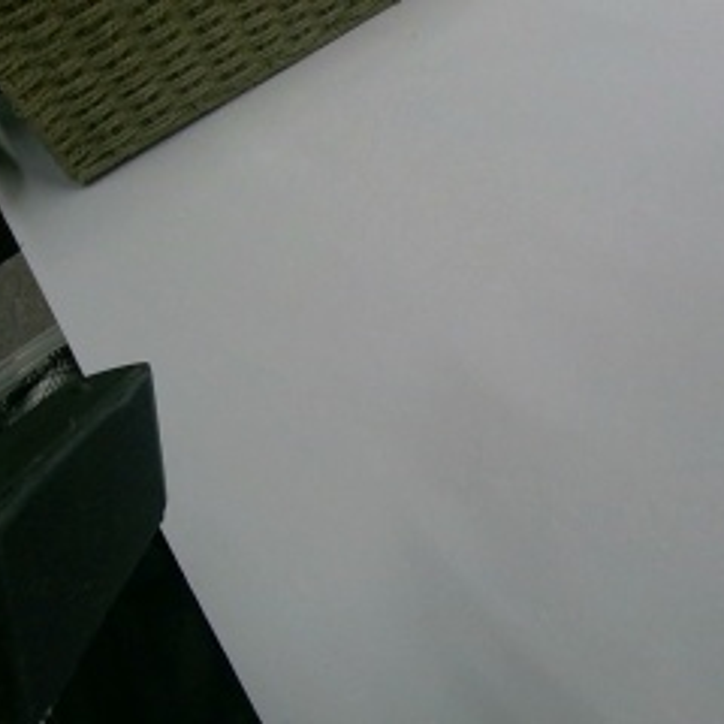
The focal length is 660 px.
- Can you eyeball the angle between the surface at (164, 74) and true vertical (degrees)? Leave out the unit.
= 9
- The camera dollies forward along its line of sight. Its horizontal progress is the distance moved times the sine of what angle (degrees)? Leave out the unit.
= 38
